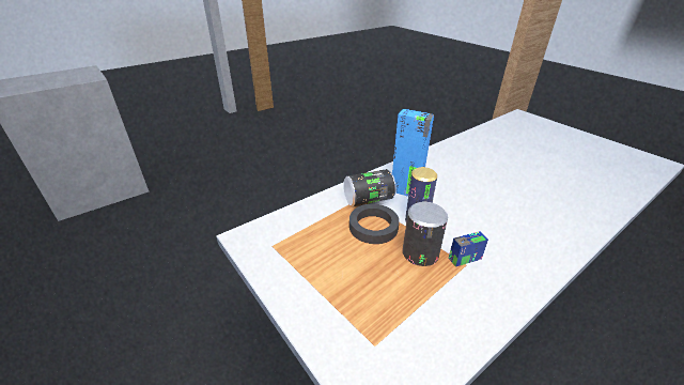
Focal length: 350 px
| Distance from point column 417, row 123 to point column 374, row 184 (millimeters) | 166 |
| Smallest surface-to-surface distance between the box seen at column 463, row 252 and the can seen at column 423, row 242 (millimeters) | 19 |
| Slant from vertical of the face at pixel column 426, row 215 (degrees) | 90 |
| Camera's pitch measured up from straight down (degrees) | 55 |
